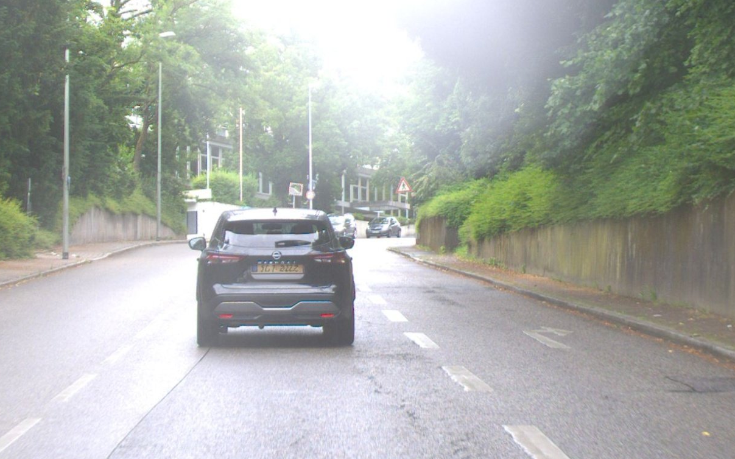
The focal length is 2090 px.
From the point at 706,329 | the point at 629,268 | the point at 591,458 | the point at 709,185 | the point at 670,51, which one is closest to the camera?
the point at 591,458

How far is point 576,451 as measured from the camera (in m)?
13.7

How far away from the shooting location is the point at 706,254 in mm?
31518

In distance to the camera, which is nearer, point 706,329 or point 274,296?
point 274,296

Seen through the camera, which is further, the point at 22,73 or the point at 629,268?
the point at 22,73

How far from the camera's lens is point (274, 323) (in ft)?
75.9

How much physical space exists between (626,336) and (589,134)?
927cm

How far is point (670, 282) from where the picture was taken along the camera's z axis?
112ft

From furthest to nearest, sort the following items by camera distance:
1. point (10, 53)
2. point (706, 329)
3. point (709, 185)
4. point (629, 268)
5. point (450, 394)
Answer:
point (10, 53) > point (629, 268) > point (709, 185) > point (706, 329) > point (450, 394)

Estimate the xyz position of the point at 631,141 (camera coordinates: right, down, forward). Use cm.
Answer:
(481, -159, 3818)

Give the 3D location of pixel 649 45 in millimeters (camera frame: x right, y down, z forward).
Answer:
(4502, -2926, 33486)

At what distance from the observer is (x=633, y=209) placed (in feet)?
119

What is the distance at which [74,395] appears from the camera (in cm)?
1840

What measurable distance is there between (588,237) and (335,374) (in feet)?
78.7

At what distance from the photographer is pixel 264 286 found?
23019 millimetres

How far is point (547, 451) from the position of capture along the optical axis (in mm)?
13756

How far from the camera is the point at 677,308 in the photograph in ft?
106

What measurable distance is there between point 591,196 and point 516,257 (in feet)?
52.8

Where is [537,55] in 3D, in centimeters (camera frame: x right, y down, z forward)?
(335, -342, 4123)

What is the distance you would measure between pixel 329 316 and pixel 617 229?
17922 millimetres

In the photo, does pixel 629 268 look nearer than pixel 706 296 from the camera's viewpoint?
No

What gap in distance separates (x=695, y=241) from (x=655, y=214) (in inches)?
97.5

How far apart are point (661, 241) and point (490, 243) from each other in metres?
30.7
